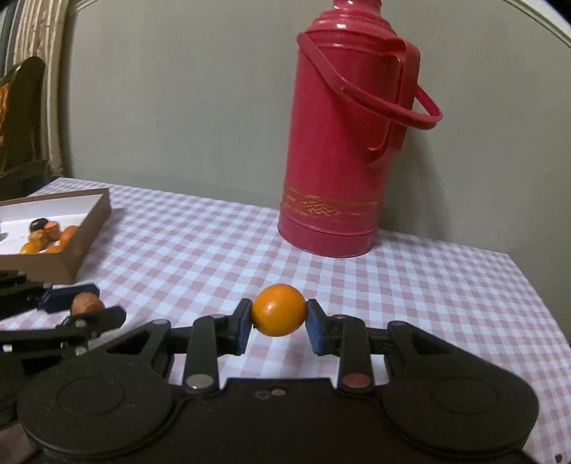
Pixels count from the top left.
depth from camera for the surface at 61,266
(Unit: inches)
About 9.0 in.
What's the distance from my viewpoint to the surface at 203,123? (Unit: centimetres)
About 46.8 cm.
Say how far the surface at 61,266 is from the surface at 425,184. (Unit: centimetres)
About 55.6 cm.
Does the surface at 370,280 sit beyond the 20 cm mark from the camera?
Yes.
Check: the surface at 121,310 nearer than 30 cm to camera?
Yes.
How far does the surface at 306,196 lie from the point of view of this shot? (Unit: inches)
About 13.2 in.
